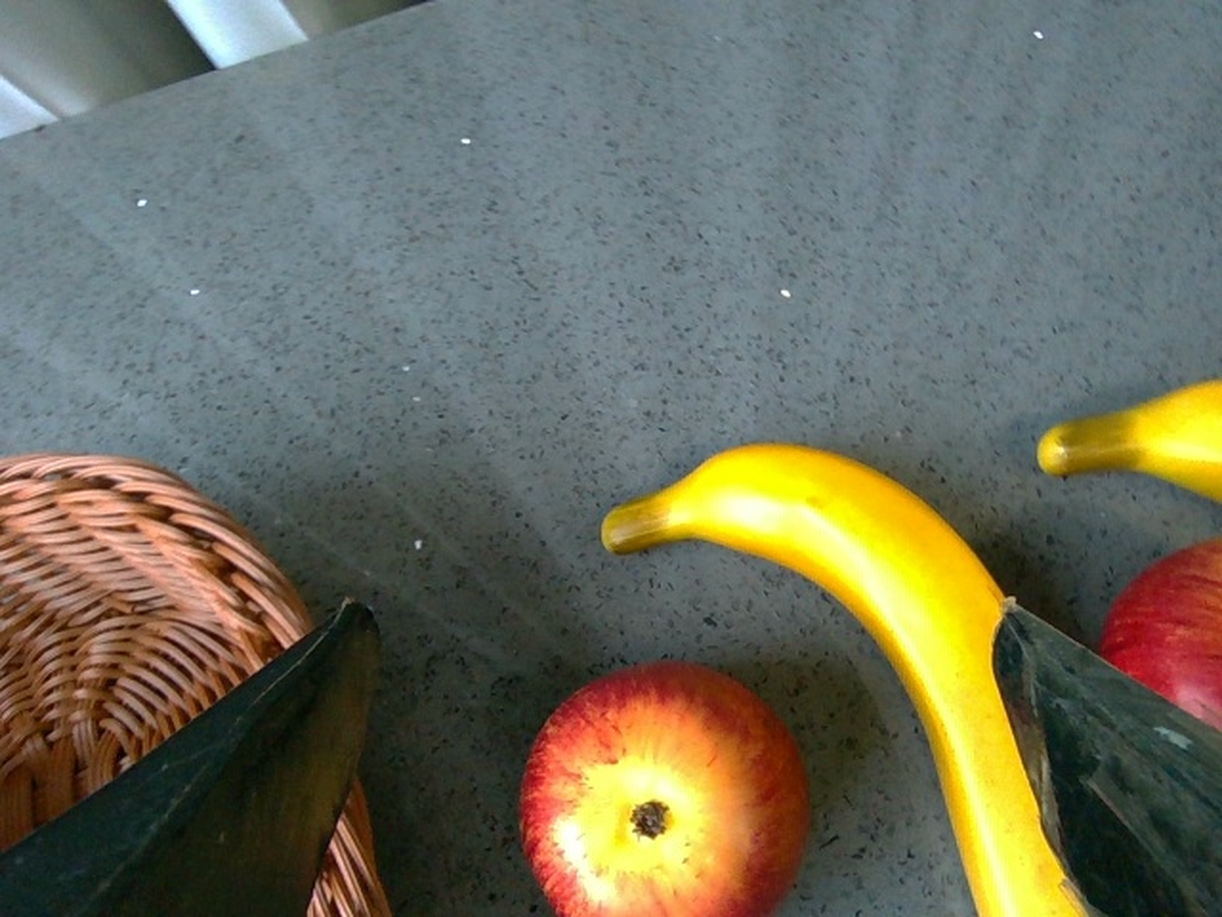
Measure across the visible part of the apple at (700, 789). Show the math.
True span: about 7.1 cm
Edges: (522, 789), (808, 789)
Apparent span = 808 - 522 = 286 px
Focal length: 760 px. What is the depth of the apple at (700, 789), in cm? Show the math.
Distance = focal length * true span / apparent span = 760 * 7.1 / 286 = 18.9 cm
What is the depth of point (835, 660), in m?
0.241
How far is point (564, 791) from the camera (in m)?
0.177
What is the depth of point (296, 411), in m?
0.309
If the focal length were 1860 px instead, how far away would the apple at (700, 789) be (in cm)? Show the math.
Distance = focal length * true span / apparent span = 1860 * 7.1 / 286 = 46.2 cm
